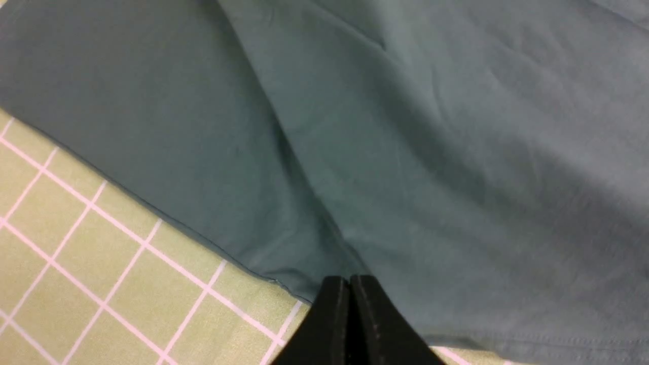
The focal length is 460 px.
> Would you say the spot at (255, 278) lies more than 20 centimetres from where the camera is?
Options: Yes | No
Yes
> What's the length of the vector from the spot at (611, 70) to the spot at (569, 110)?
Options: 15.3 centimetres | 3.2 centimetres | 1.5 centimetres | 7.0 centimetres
3.2 centimetres
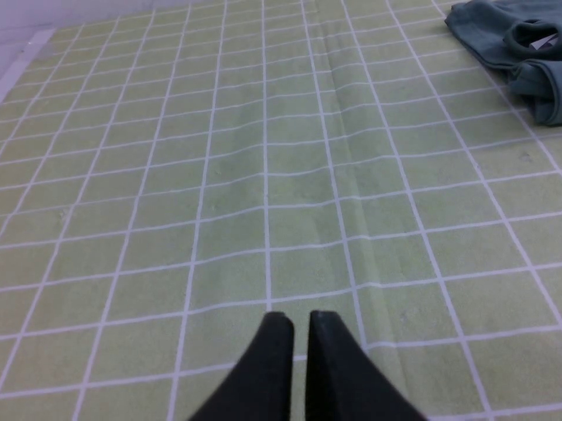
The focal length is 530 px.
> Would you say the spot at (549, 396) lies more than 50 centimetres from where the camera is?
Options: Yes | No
No
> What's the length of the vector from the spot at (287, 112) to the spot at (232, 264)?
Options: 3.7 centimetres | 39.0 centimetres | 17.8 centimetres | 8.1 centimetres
17.8 centimetres
